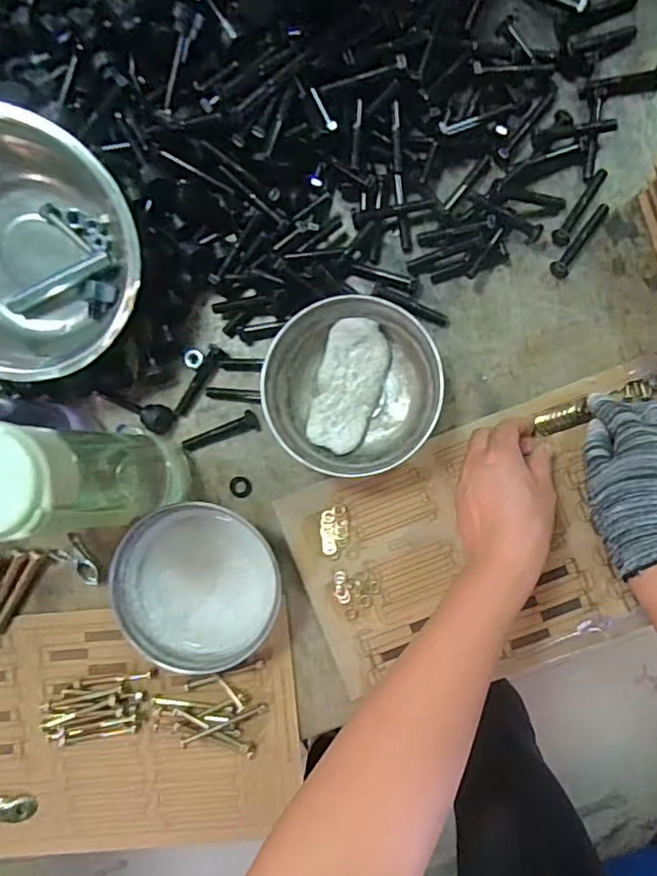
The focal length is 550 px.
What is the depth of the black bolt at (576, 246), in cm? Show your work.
Endpoints: (609, 208), (553, 277)
Real size ≈ 7.8 cm
Apparent size = √((609 - 553)² + (277 - 208)²) = 89 px
Depth = focal length × real size / apparent size = 550 × 7.8 / 89 = 48.2 cm
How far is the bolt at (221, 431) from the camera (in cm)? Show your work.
Endpoints: (181, 445), (259, 419)
Real size ≈ 7.6 cm
Apparent size = √((259 - 181)² + (445 - 419)²) = 82 px
Depth = focal length × real size / apparent size = 550 × 7.6 / 82 = 51.0 cm
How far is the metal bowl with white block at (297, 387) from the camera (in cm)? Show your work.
Endpoints: (259, 386), (444, 386)
Real size ≈ 16.0 cm
Apparent size = 444 - 259 = 185 px
Depth = focal length × real size / apparent size = 550 × 16.0 / 185 = 47.6 cm
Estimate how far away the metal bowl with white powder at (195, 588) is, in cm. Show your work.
Endpoints: (195, 501), (195, 676)
Real size ≈ 15.6 cm
Apparent size = 676 - 501 = 175 px
Depth = focal length × real size / apparent size = 550 × 15.6 / 175 = 49.0 cm
